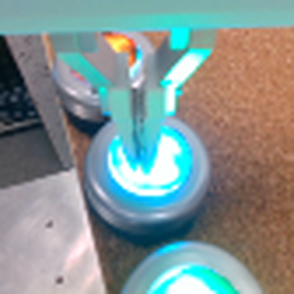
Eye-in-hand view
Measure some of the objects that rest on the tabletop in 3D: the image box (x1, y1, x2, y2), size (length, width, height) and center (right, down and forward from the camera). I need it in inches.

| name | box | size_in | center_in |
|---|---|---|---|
| round silver push light | [84, 119, 210, 234] | [2.5, 2.2, 1.8] | [0.0, 0.8, 7.9] |

